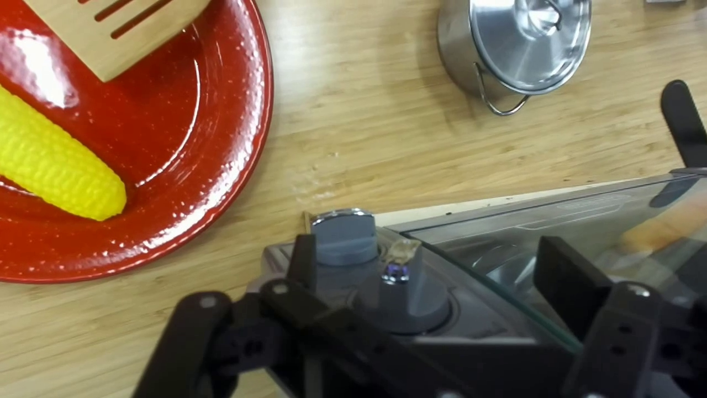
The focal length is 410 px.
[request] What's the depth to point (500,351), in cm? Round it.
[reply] Maybe 9 centimetres.
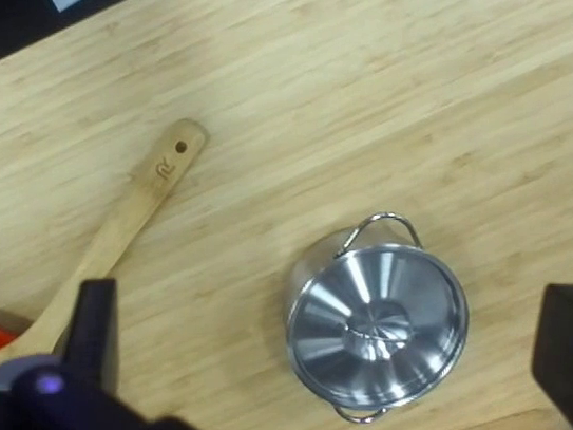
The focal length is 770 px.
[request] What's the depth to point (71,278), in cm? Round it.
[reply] Maybe 51 centimetres.
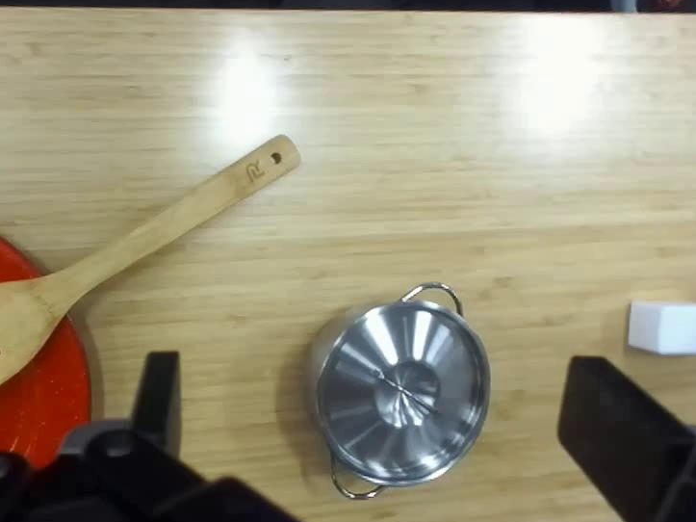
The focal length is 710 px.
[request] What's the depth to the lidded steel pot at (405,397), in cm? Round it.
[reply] Maybe 46 centimetres.
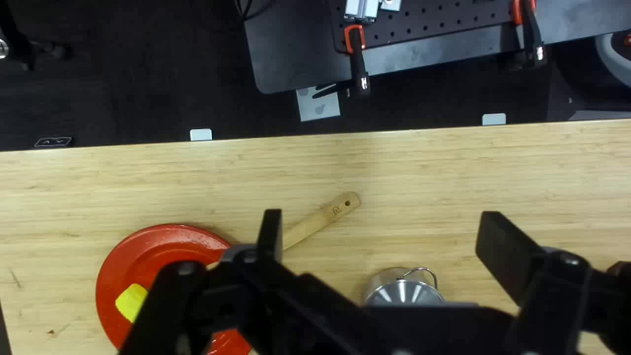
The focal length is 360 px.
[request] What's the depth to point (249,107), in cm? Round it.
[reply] Maybe 135 centimetres.
